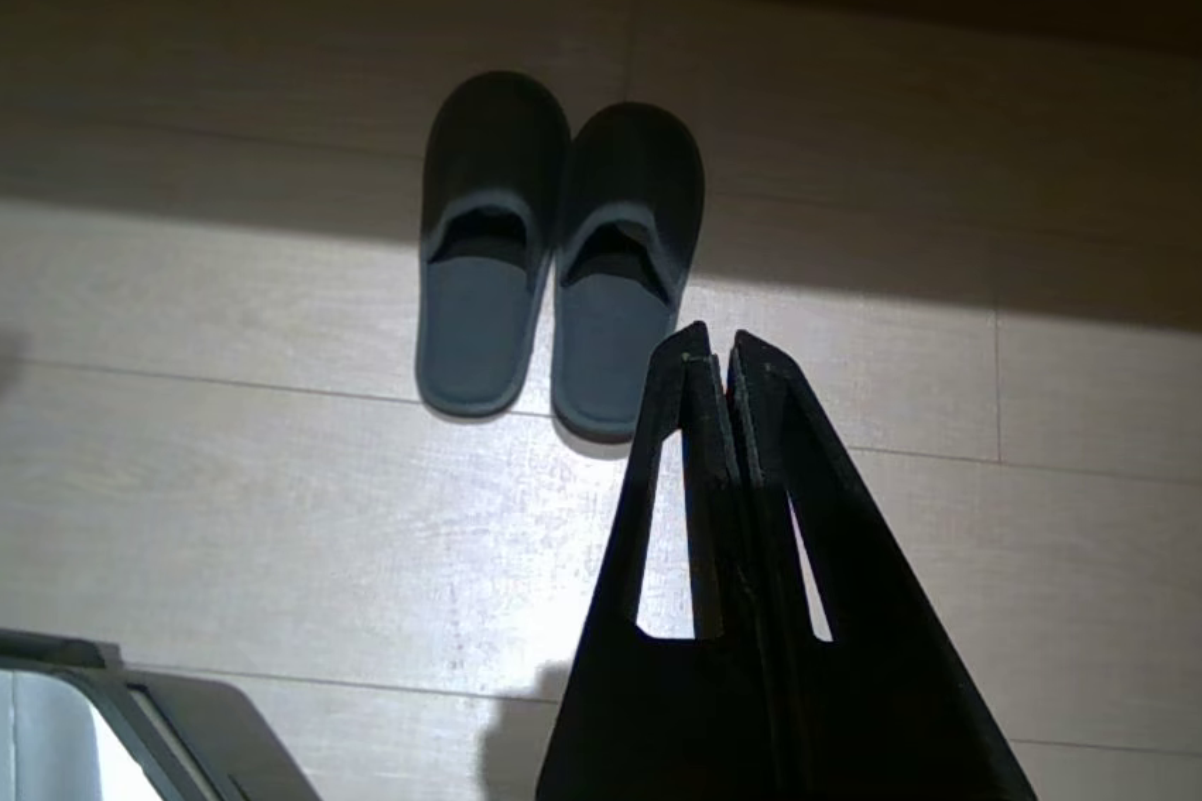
Question: Estimate the camera's range to the slipper seen at (499,125). In millimetres, please. Just the number.
Answer: 670

Question: Is the slipper seen at (499,125) small enough across to fit a 41 mm opening? (yes/no)
Answer: No

Question: How long is the slipper seen at (499,125) from one end to the other (millimetres)? Just the number.
Answer: 267

